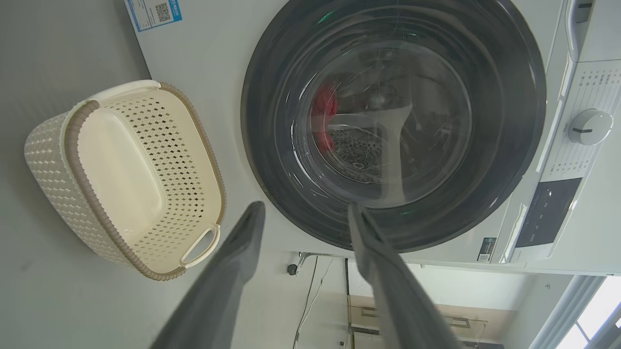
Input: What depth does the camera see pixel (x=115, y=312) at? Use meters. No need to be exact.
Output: It's about 0.40 m away.
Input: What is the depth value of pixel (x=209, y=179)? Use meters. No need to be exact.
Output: It's about 0.47 m away.
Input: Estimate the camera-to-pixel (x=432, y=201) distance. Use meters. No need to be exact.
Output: 0.43 m or so.
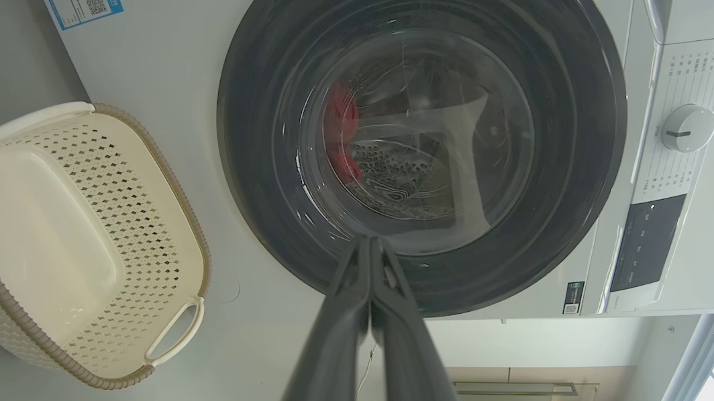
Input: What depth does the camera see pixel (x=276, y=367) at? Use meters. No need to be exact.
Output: It's about 0.92 m away.
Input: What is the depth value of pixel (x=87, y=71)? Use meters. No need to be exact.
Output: It's about 0.43 m away.
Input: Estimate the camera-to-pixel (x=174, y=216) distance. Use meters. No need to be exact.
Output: 0.46 m or so.
